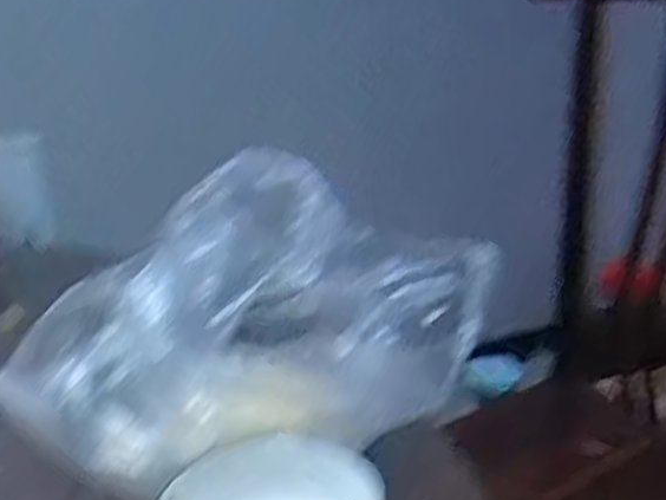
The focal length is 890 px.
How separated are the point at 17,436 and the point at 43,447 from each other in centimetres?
2.0

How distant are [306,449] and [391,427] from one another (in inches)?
4.61

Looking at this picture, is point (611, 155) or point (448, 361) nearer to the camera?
point (448, 361)

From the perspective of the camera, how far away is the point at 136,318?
21.31 inches

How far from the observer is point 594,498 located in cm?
130.3

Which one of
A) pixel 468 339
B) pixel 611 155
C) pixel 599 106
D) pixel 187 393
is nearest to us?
pixel 187 393

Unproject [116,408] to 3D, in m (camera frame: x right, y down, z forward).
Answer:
(-0.130, 0.095, 0.529)

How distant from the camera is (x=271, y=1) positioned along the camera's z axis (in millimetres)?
989

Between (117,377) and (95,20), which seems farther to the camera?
(95,20)

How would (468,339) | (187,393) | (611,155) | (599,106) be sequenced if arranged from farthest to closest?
(611,155) → (599,106) → (468,339) → (187,393)

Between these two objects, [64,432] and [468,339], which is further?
[468,339]

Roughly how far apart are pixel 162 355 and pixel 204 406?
3.9 cm

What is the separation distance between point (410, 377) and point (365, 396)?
2.01 inches

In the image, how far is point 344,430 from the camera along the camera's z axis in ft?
1.875

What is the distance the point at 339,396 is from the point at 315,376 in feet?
0.076

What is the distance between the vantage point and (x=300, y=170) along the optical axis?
56.0cm

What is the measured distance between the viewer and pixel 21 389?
0.560 m

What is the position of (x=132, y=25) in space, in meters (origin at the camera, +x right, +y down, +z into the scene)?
(-0.260, -0.290, 1.162)

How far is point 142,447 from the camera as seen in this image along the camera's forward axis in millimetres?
529

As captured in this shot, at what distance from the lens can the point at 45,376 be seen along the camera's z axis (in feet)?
1.832

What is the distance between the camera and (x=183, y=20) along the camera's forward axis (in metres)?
1.110

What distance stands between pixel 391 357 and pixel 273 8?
53.4 centimetres

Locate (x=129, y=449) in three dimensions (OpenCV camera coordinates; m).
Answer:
(-0.123, 0.120, 0.532)
